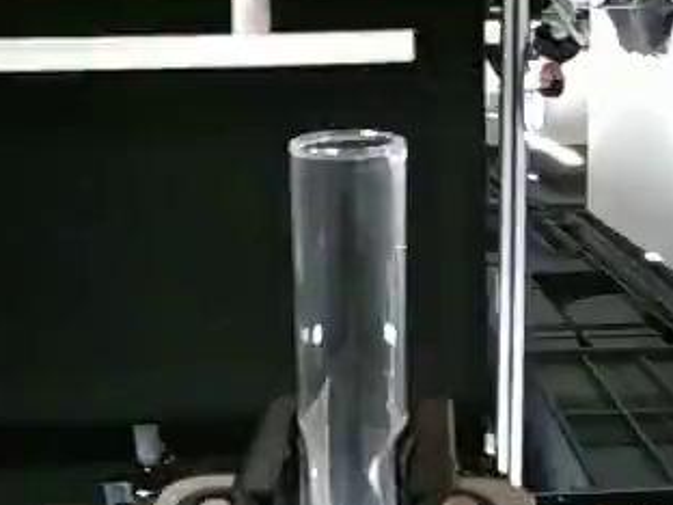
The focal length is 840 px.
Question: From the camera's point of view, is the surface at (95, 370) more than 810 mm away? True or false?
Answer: true

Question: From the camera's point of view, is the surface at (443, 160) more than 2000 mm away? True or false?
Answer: false

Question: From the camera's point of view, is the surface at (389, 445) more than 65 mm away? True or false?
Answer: true

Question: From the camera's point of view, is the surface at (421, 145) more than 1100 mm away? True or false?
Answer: true

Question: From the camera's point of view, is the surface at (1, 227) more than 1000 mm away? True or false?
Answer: true

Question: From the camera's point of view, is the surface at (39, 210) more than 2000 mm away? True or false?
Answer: false

